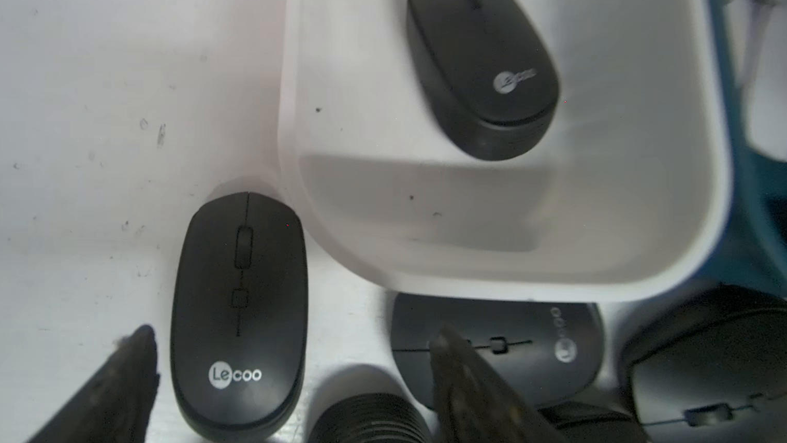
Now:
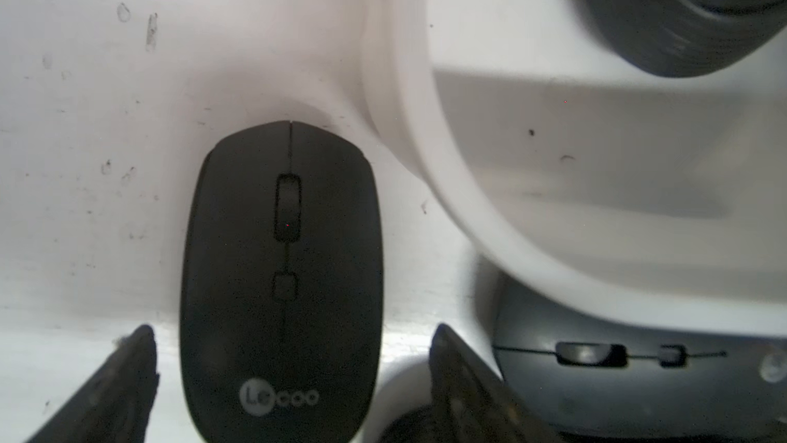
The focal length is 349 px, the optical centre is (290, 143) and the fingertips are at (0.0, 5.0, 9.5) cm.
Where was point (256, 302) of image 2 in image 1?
[220, 309]
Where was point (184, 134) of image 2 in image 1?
[179, 203]
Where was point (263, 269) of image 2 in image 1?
[226, 287]
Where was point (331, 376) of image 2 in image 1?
[270, 360]
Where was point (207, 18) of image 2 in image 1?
[197, 127]
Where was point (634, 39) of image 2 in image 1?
[461, 139]
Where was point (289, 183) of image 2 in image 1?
[245, 231]
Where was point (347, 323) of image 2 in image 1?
[281, 323]
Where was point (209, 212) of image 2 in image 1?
[192, 252]
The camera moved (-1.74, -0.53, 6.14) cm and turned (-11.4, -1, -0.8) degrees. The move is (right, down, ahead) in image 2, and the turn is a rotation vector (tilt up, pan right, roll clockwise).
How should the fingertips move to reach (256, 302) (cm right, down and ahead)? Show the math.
Same point in image 1: (220, 309)
Lens distortion: small
Without the rotation = (220, 309) rotated by (11.4, 1, 0.8) degrees = (229, 229)
Disparity in y = 229 - 302 = -73 px
Pixels from centre = 229 - 143 = 86 px
Depth = (focal length * move down - pixels from centre * move ahead) / disparity = (349 * (-0.53) - 86 * 6.14) / (-73) = (-184.97 - 528.04) / (-73) = -713.01 / (-73) = 9.8 cm
Right of the camera: about -1.0 cm
Down from the camera: about 4.2 cm
Offset = (right, down, depth) - fingertips = (-1.0, 4.2, 9.8) - (0.0, 5.0, 9.5) = (-1.0, -0.8, 0.3) cm
Is that point where the fingertips would close? maybe
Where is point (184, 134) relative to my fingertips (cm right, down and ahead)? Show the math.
Same point in image 1: (179, 203)
Lens distortion: small
Without the rotation = (179, 203) rotated by (11.4, 1, 0.8) degrees = (187, 131)
Disparity in x = 187 - 184 = 3 px, too small to triangulate
Depth by eye: about 11.8 cm
Right of the camera = (x - centre x) * depth / focal length = (184 - 290) * 11.8 / 349 = -3.6 cm
Down from the camera = (y - centre y) * depth / focal length = (134 - 143) * 11.8 / 349 = -0.3 cm
Offset = (right, down, depth) - fingertips = (-3.6, -0.3, 11.8) - (0.0, 5.0, 9.5) = (-3.6, -5.3, 2.3) cm
Is that point where the fingertips would close? no
